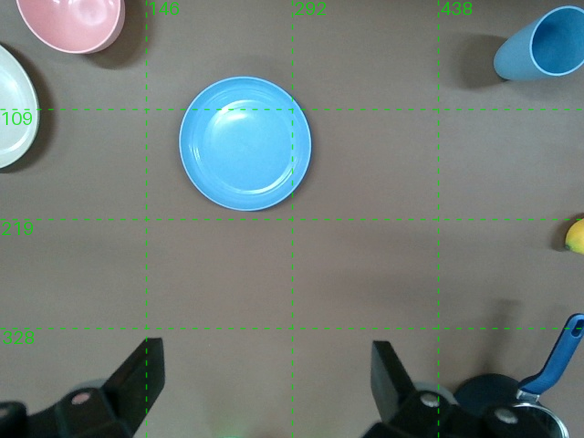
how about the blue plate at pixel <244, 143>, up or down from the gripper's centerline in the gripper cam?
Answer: Up.
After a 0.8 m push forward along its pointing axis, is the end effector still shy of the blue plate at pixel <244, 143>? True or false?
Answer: False.
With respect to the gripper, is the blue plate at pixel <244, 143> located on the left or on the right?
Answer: Left.
